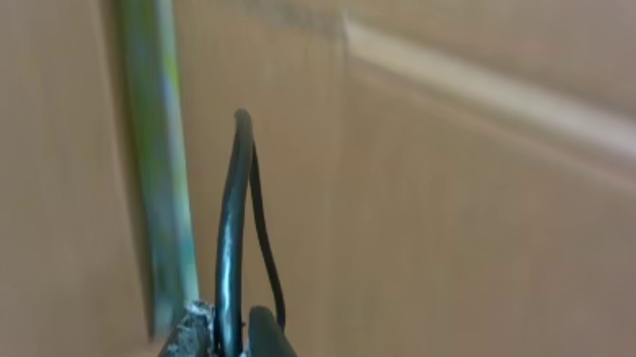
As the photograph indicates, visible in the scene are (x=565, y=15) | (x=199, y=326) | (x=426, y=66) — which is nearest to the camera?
(x=199, y=326)

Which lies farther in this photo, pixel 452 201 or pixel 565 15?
pixel 452 201

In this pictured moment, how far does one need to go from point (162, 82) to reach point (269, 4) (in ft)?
0.57

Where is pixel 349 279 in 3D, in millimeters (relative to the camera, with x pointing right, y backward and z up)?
(23, -427, -78)

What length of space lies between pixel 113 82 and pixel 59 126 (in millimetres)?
61

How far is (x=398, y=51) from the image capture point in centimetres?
30.3

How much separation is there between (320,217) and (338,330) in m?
0.11

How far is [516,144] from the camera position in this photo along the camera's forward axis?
27.9 centimetres

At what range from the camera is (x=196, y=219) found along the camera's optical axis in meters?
0.58

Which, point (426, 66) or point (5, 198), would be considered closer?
point (426, 66)

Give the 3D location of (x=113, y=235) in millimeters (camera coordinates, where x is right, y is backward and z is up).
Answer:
(-211, -527, -59)

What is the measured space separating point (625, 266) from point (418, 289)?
0.444ft

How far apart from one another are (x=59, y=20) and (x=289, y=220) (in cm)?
25.0

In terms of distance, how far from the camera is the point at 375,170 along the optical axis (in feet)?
1.17

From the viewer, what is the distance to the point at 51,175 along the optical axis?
44.7 cm

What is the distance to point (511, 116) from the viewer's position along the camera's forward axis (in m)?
0.27

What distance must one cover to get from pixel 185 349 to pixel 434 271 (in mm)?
302

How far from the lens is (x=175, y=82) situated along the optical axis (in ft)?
1.60

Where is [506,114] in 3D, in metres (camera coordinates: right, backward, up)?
(0.092, -0.275, 0.032)

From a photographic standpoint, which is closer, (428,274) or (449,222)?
(449,222)

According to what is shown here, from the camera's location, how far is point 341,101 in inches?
13.89

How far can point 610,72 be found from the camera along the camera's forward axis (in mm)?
235

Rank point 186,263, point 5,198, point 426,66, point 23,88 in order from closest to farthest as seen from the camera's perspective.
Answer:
point 426,66 < point 23,88 < point 5,198 < point 186,263
